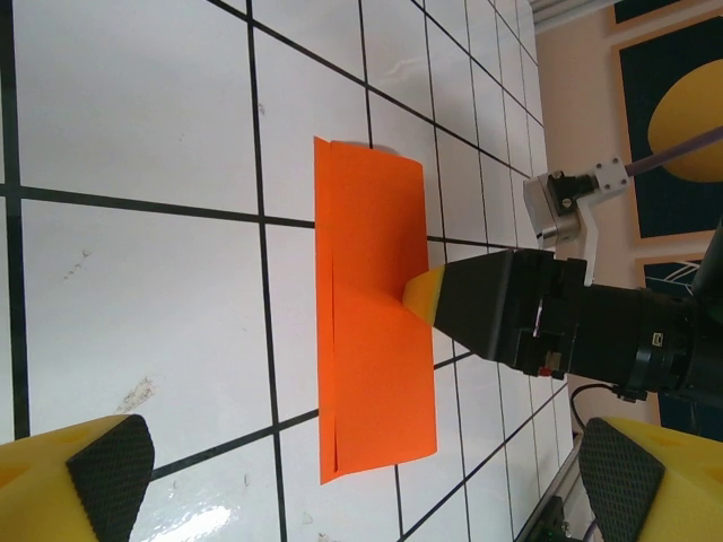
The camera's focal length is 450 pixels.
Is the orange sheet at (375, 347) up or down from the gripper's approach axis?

Down

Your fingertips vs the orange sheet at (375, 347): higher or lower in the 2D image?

Lower

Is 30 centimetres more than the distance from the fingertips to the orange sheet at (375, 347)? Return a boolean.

True

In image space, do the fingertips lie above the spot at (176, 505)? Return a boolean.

True

